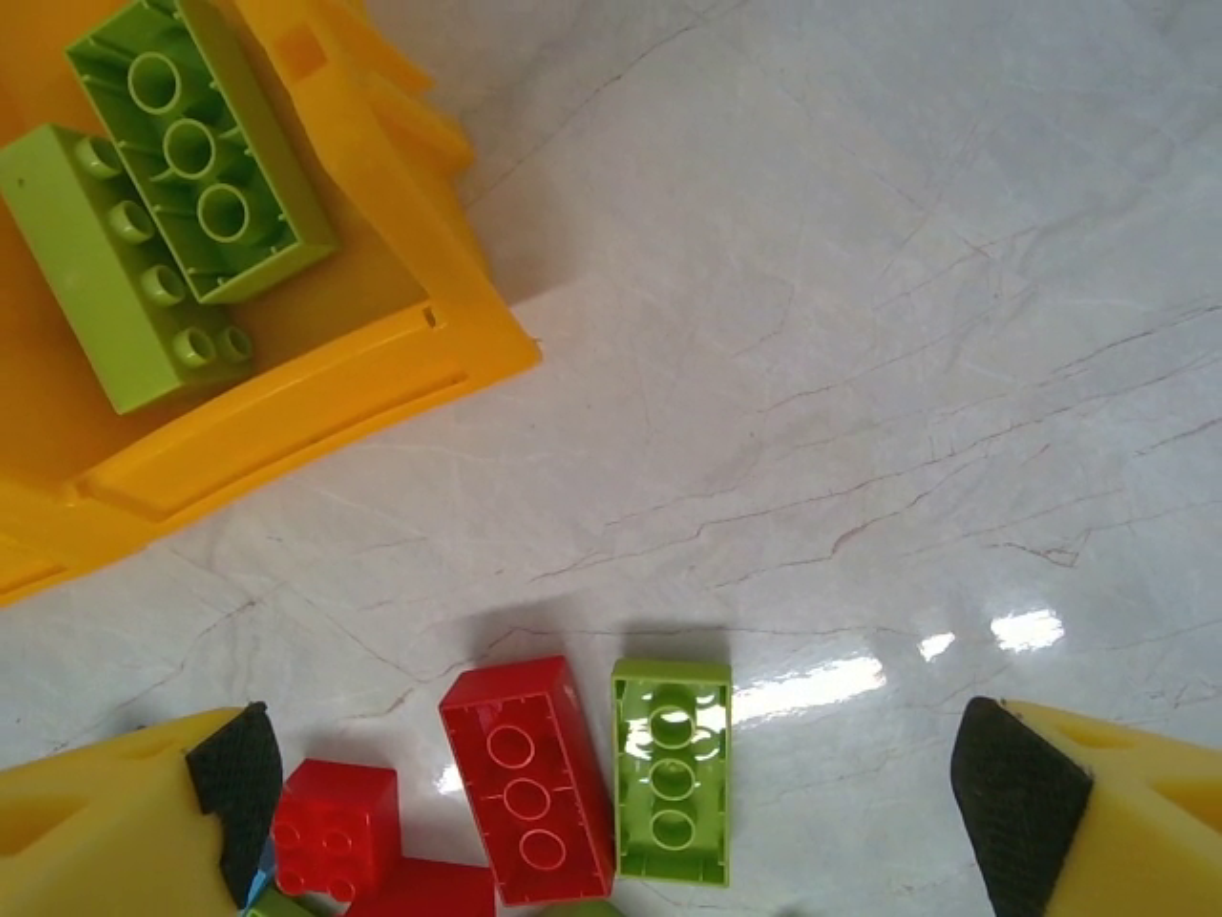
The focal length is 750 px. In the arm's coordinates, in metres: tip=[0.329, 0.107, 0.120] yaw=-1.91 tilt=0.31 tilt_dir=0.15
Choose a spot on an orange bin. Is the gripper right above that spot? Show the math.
Orange bin: pixel (392, 329)
Spot straight below the gripper: (673, 517)
Offset right in the image ≈ -0.056 m
Offset up in the image ≈ 0.050 m
Image right, in the arm's axes = (cos(yaw), sin(yaw)) = (cos(-1.91), sin(-1.91)) = (-0.333, -0.943)
Image up, in the arm's axes = (-sin(yaw), cos(yaw)) = (0.943, -0.333)
Move = offset right × image right + offset up × image up = -0.056 × (-0.333, -0.943) + 0.050 × (0.943, -0.333) = (0.066, 0.036) m
Target = tip + move = (0.329, 0.107) + (0.066, 0.036) = (0.395, 0.143) m
Distance to move = √(0.066² + 0.036²) = 0.075 m
Lined up (within 0.02 m)? 0.075 ≥ 0.02, so no
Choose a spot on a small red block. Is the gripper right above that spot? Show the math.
Small red block: pixel (516, 725)
Spot straight below the gripper: (673, 517)
Offset right in the image ≈ -0.040 m
Offset up in the image ≈ -0.052 m
Image right, in the arm's axes = (cos(yaw), sin(yaw)) = (cos(-1.91), sin(-1.91)) = (-0.333, -0.943)
Image up, in the arm's axes = (-sin(yaw), cos(yaw)) = (0.943, -0.333)
Move = offset right × image right + offset up × image up = -0.040 × (-0.333, -0.943) + (-0.052) × (0.943, -0.333) = (-0.036, 0.055) m
Target = tip + move = (0.329, 0.107) + (-0.036, 0.055) = (0.293, 0.162) m
Distance to move = √((-0.036)² + 0.055²) = 0.066 m
Lined up (within 0.02 m)? 0.066 ≥ 0.02, so no
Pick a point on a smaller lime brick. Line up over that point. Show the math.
Smaller lime brick: pixel (673, 705)
Spot straight below the gripper: (673, 517)
Offset right in the image ≈ 0.000 m
Offset up in the image ≈ -0.049 m
Image right, in the arm's axes = (cos(yaw), sin(yaw)) = (cos(-1.91), sin(-1.91)) = (-0.333, -0.943)
Image up, in the arm's axes = (-sin(yaw), cos(yaw)) = (0.943, -0.333)
Move = offset right × image right + offset up × image up = 0.000 × (-0.333, -0.943) + (-0.049) × (0.943, -0.333) = (-0.046, 0.016) m
Target = tip + move = (0.329, 0.107) + (-0.046, 0.016) = (0.283, 0.123) m
Distance to move = √((-0.046)² + 0.016²) = 0.049 m
Lined up already (within 0.02 m)? 0.049 ≥ 0.02, so no
